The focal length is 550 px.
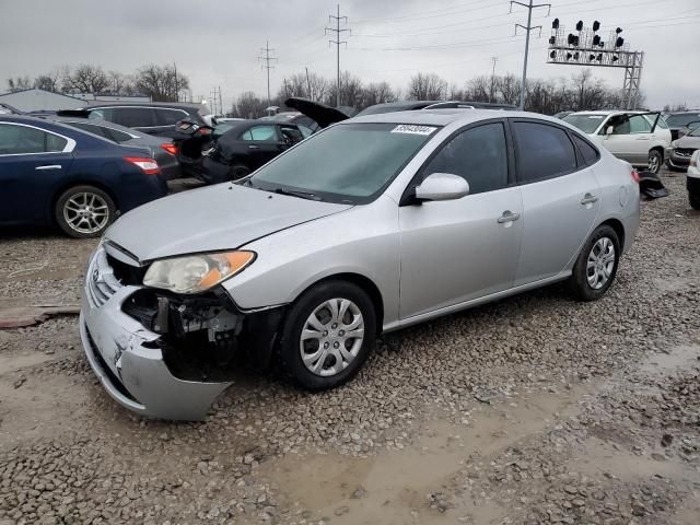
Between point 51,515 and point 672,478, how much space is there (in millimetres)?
2737

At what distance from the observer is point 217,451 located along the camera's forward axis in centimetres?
271

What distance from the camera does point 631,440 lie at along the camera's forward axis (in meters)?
2.86

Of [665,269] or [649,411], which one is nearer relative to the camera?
[649,411]

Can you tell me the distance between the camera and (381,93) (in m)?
72.9

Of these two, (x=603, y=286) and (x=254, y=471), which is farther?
(x=603, y=286)

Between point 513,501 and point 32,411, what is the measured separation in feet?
8.12

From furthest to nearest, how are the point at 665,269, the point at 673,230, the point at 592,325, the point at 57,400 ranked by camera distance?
the point at 673,230 → the point at 665,269 → the point at 592,325 → the point at 57,400

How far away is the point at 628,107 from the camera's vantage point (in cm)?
4566

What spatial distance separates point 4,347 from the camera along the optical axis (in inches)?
144

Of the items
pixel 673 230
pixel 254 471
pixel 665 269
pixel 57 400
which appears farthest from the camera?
pixel 673 230

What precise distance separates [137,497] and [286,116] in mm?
19301

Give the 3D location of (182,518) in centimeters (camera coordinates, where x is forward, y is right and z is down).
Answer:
(227, -69, 106)

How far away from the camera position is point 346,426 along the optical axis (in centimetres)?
293

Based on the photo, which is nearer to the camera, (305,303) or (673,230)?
(305,303)

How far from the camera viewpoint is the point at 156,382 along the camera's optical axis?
2.57m

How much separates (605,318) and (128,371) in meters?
3.64

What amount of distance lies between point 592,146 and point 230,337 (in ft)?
11.9

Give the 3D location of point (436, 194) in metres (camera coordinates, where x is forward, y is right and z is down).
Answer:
(3.25, 0.51, -0.40)

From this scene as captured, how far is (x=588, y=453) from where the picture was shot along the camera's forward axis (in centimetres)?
274

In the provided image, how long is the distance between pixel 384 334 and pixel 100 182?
457cm

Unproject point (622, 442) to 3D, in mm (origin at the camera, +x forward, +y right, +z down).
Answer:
(2834, 1401, 924)

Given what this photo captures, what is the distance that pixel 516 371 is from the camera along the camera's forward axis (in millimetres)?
3598
